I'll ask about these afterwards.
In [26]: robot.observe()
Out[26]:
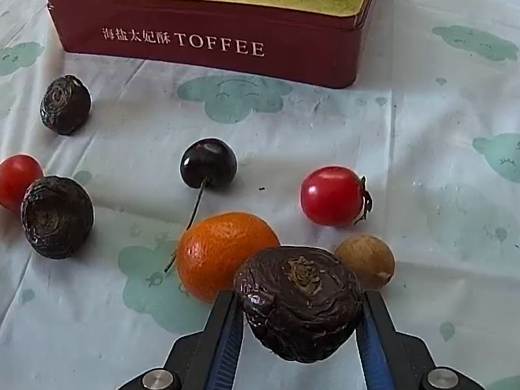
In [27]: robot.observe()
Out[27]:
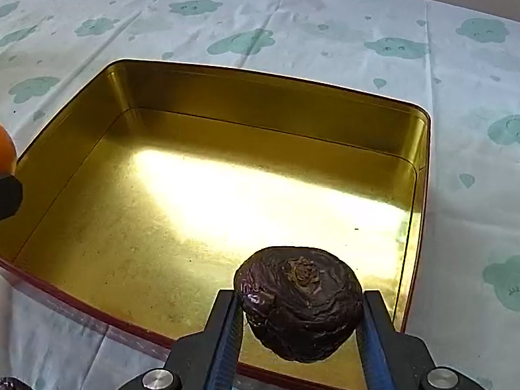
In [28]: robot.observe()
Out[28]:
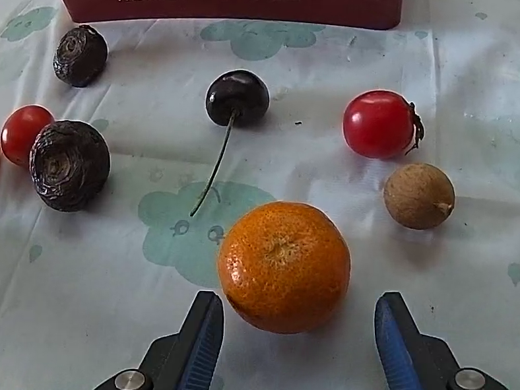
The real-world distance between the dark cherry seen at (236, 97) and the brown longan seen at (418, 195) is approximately 8 cm.
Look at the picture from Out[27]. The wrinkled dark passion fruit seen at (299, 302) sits 11 cm from the camera.
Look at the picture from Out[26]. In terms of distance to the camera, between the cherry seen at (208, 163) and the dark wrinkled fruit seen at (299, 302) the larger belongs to the cherry.
